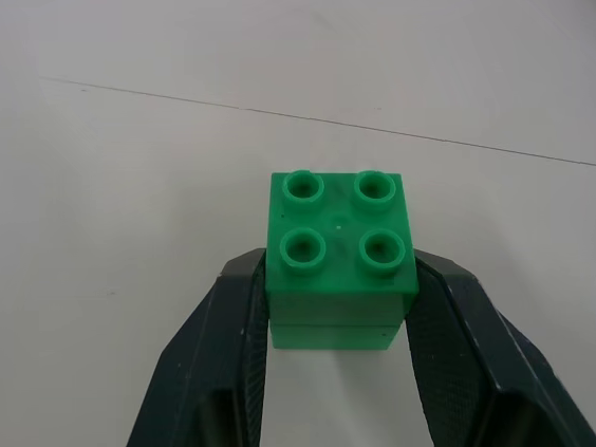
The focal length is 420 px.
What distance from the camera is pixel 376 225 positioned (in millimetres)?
89

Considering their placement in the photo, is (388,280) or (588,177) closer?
(388,280)

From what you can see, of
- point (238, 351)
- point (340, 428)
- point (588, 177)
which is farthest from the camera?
point (588, 177)

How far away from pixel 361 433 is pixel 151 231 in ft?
0.277

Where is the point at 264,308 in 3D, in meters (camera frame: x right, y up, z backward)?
(-0.007, -0.017, -0.086)

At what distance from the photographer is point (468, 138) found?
16.0 cm

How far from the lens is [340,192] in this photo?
94 millimetres

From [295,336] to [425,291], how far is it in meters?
0.032

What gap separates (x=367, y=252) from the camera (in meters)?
0.086

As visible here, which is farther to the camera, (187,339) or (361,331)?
(361,331)

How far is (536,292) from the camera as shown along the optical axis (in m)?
0.113

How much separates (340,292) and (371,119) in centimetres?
10.3

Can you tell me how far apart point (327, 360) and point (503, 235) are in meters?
0.072

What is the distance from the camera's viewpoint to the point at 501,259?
11.9cm

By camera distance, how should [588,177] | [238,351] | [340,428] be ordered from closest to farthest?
1. [238,351]
2. [340,428]
3. [588,177]

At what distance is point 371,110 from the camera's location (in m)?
0.170

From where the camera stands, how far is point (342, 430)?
0.091 m

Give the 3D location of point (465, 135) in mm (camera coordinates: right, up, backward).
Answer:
(66, 34, -161)

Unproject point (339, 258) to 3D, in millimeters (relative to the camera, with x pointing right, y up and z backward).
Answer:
(9, -7, -86)

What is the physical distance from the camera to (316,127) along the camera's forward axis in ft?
0.541

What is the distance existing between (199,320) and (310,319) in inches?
1.35

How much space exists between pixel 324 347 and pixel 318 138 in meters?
0.088

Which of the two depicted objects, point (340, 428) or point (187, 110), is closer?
point (340, 428)
